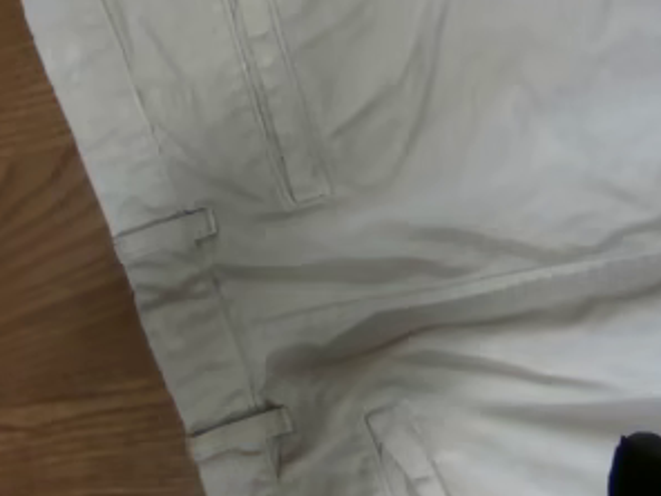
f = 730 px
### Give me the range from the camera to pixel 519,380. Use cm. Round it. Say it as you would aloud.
thirty-six centimetres

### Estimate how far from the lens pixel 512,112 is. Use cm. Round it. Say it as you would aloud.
thirty-four centimetres

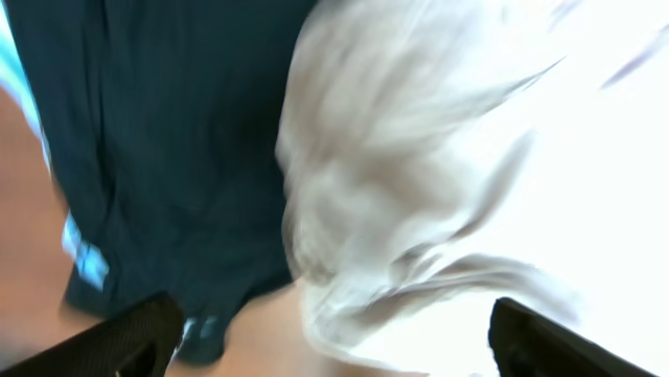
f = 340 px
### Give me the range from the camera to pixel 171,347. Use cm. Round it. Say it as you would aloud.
nine centimetres

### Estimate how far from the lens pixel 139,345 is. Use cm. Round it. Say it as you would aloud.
eight centimetres

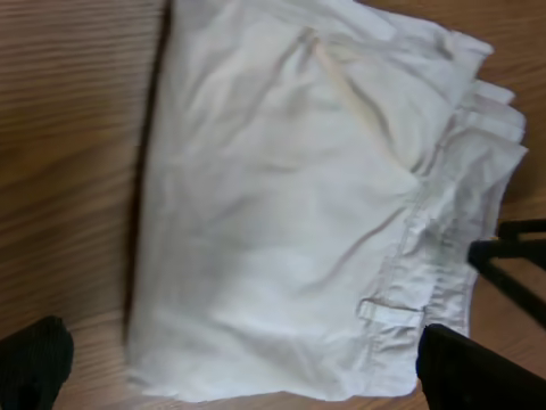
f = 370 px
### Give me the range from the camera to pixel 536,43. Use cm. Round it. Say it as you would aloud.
thirty-two centimetres

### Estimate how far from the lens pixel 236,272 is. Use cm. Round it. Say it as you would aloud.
twenty-seven centimetres

